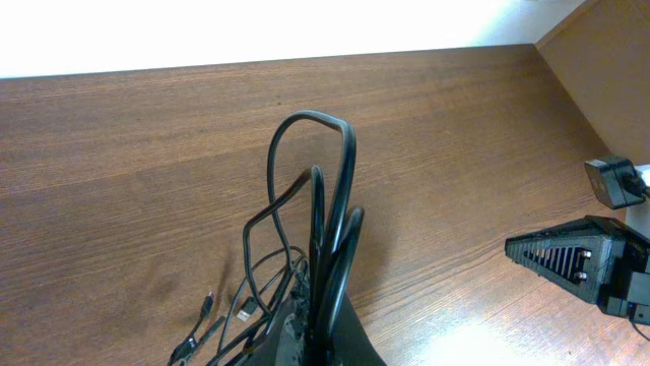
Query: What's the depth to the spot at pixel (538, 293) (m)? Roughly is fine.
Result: 0.53 metres.
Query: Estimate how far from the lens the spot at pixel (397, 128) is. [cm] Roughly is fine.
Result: 57 centimetres.
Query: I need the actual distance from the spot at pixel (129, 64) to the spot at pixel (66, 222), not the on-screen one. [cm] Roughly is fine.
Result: 22 centimetres.
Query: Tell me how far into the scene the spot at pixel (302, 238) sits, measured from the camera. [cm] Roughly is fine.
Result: 43 centimetres.
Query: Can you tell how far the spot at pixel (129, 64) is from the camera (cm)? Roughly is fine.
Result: 43 centimetres.
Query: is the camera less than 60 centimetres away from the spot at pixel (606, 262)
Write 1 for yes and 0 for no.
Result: 1
